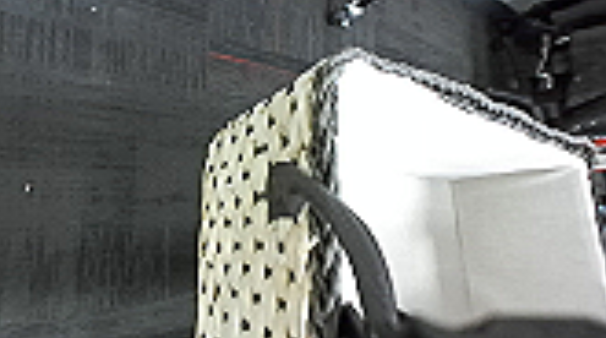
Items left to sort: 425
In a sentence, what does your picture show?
It shows a cream and black woven basket with a white lining and a dark handle, on a dark floor.
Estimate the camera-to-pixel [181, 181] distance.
About 744 mm.
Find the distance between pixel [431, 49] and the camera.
Close to 1445 mm.
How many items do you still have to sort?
I still have 425 items to sort.
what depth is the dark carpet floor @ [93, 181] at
It's about 642 mm away.
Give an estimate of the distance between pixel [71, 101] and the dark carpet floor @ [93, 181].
Around 163 mm, point to point.
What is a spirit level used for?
A spirit level is used to check whether a surface is perfectly horizontal or vertical.
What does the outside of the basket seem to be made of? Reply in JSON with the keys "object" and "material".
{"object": "basket", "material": "woven fibre or straw-like strands"}
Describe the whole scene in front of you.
I'm looking down at a woven basket with cream sides dotted with dark spots, a dark braided rim, a dark handle and a white lining that looks empty. It stands on a dark grey floor, and there are some dark, shiny objects that I can't make out clearly near the top of the view.
